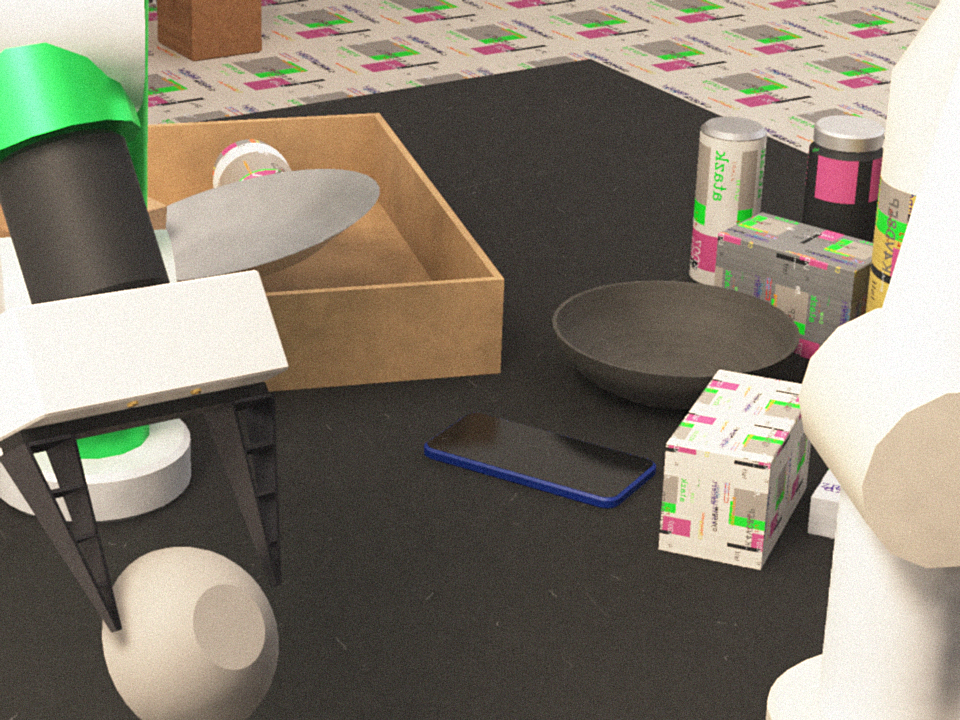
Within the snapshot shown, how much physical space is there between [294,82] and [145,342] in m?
3.523

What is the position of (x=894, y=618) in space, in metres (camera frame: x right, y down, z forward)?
(0.214, 0.133, 1.222)

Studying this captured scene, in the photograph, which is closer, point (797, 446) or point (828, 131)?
point (797, 446)

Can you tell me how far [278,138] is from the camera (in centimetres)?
206.2

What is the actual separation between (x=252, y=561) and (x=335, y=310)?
10.95 inches

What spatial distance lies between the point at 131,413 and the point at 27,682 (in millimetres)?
387

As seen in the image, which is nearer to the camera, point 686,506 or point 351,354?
point 686,506

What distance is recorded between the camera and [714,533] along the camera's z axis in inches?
58.90

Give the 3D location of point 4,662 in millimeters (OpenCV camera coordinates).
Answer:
(-273, 174, 1362)

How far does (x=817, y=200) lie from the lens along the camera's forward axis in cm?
189.7

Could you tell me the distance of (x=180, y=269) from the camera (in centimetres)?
181.7

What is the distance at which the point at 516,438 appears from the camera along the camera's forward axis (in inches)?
64.59

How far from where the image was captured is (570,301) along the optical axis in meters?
1.772

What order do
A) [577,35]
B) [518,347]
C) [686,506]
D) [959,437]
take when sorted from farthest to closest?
[577,35] → [518,347] → [686,506] → [959,437]

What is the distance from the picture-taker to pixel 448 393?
1.725 m

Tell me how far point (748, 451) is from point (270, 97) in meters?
3.013

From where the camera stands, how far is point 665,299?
1813 millimetres
